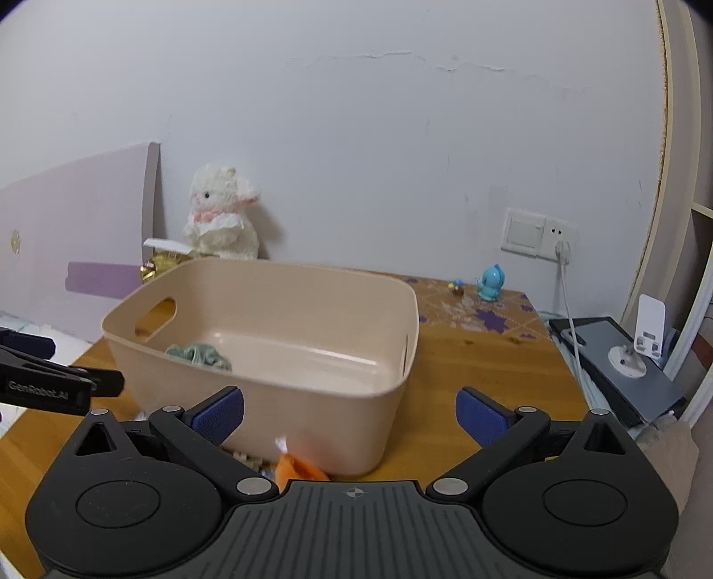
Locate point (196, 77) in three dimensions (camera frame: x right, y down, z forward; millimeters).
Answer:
(-351, -530, 548)

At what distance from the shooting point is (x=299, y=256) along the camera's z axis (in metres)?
0.731

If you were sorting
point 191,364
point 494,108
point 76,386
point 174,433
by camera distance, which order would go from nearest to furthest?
point 174,433 → point 76,386 → point 191,364 → point 494,108

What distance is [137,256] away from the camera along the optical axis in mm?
671

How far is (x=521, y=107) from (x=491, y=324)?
0.438 metres

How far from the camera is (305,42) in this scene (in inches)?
19.67

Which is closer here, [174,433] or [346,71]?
[174,433]

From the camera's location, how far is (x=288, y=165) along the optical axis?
0.635m

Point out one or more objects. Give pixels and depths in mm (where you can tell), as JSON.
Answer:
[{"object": "dark tablet", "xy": [645, 396]}, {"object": "wall socket", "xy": [553, 239], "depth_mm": 615}, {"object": "beige plastic tub", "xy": [312, 379]}, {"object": "white plush lamb", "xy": [221, 214], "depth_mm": 590}, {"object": "crumpled green cloth", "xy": [199, 355]}, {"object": "blue toy", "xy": [490, 285], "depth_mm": 612}]

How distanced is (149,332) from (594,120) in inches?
37.08

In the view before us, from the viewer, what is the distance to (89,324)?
2.536ft

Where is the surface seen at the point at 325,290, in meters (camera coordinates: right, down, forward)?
(-0.033, -0.028, 0.407)

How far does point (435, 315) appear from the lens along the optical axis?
56.4 centimetres

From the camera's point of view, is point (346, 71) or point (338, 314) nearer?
point (338, 314)

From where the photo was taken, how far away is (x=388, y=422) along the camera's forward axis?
0.814ft

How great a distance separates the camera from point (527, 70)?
1.513 ft

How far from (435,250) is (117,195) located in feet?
2.532

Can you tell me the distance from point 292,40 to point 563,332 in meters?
0.823
